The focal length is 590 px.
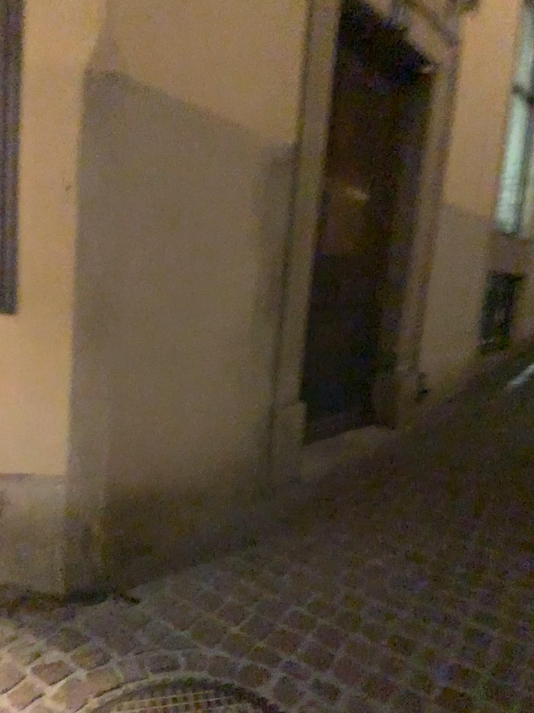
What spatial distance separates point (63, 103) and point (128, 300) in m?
0.62

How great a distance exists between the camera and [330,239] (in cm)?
312

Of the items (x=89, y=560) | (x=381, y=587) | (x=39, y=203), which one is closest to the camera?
(x=39, y=203)

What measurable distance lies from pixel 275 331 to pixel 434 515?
3.72ft

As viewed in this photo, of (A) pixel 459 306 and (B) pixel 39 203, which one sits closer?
(B) pixel 39 203

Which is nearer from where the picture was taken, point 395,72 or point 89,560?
point 89,560

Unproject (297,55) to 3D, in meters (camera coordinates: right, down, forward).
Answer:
(0.13, -1.18, 2.37)

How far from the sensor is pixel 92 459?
193 cm

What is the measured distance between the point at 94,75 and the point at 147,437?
1156mm

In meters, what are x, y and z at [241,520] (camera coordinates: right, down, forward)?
(-0.10, 0.73, 2.52)

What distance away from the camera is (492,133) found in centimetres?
408

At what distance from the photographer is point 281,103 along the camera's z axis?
2326mm

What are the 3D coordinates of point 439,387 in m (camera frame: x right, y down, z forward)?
(1.25, 0.28, 4.25)

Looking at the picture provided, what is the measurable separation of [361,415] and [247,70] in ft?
7.47

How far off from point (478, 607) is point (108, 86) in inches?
83.3

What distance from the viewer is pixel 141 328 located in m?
1.94

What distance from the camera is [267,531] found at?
247 centimetres

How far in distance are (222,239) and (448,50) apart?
233 centimetres

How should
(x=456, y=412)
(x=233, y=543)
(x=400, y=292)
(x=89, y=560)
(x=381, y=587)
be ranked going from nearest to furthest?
(x=89, y=560) → (x=381, y=587) → (x=233, y=543) → (x=400, y=292) → (x=456, y=412)

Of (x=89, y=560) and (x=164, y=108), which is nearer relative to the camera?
(x=164, y=108)

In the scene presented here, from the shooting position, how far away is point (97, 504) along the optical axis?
6.43 ft

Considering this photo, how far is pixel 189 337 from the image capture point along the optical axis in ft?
6.96

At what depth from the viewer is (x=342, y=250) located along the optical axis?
3238 mm
